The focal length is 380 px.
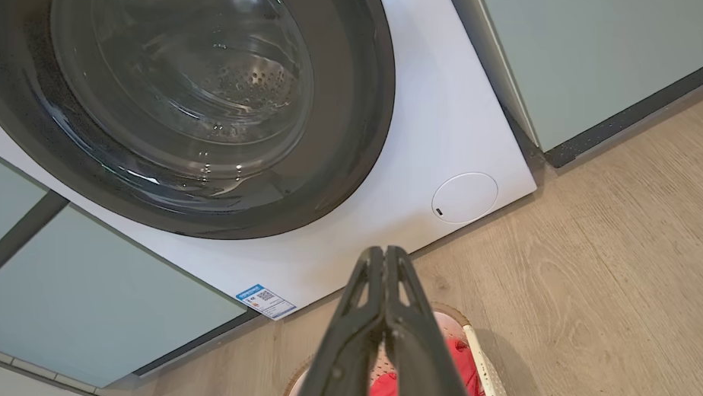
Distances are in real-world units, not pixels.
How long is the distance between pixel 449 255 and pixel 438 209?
10.6 centimetres

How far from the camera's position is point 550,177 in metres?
0.649

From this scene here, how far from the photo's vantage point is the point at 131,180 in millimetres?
555

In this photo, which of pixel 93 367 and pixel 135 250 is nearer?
pixel 135 250

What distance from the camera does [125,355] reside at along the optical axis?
915mm

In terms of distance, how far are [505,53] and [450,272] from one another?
14.60 inches

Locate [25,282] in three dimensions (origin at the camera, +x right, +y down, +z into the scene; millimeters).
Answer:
(-607, 158, 722)

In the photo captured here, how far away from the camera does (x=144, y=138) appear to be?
0.539m

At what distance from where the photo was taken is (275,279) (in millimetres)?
732

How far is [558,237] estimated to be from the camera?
0.573 m

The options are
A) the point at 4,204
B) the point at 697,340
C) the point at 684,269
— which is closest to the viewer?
the point at 697,340

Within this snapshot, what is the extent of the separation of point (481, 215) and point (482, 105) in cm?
21.6

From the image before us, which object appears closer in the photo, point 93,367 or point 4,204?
point 4,204

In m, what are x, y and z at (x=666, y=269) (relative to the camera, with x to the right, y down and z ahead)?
(0.408, 0.094, 0.451)

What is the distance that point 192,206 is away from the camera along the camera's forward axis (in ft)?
1.918

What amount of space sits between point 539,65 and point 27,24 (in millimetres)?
617

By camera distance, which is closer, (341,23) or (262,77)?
(341,23)

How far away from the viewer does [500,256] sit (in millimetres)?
618

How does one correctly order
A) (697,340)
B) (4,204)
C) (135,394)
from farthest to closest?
1. (135,394)
2. (4,204)
3. (697,340)

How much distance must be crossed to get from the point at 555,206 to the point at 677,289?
0.705ft

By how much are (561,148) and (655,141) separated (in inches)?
6.16

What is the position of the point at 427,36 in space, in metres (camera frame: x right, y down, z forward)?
(0.093, -0.198, 0.450)

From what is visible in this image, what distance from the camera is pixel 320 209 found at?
0.571 meters
